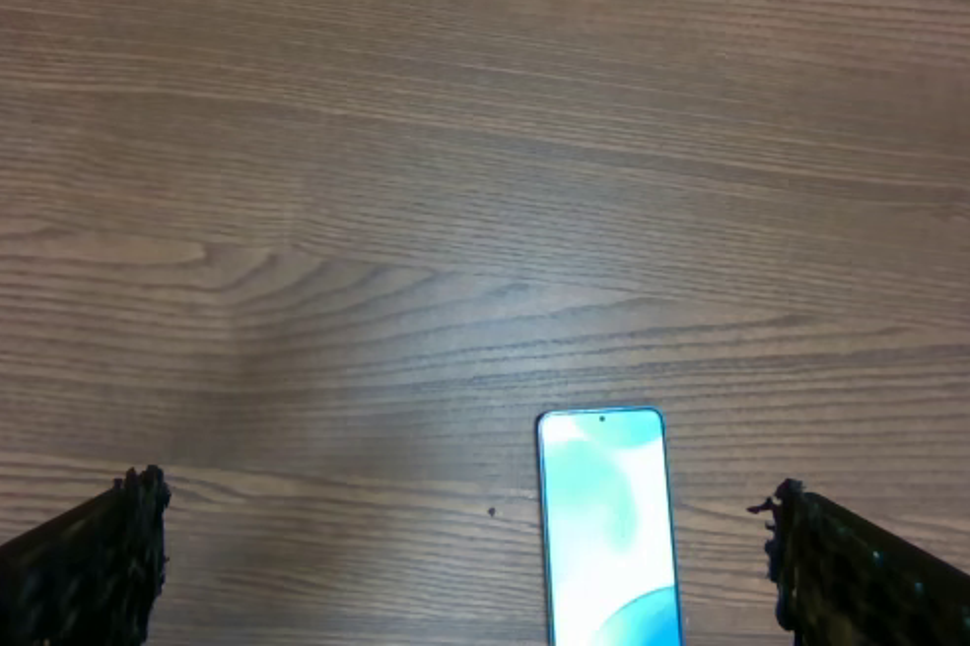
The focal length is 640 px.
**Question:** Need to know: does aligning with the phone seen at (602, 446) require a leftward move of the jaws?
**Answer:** No

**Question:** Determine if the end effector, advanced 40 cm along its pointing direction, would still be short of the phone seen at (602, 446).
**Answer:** No

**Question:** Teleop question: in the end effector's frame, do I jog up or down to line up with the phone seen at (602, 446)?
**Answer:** Down

